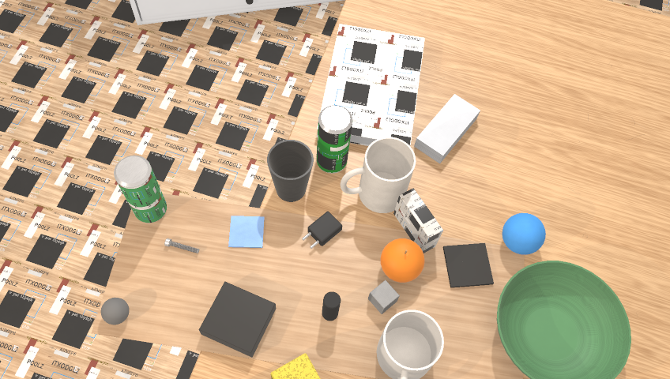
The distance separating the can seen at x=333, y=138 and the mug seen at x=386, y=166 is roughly 0.130 m.
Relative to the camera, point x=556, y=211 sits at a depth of 1.086 m.
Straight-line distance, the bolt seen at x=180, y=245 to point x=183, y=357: 0.930 m.
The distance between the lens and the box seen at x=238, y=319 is 0.945 m.
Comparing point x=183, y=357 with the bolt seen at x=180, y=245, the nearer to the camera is the bolt seen at x=180, y=245.
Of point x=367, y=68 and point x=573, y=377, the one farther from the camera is point x=367, y=68.
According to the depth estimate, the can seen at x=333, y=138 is 0.992 m from the camera.
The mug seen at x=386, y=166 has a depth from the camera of 1.078 m.
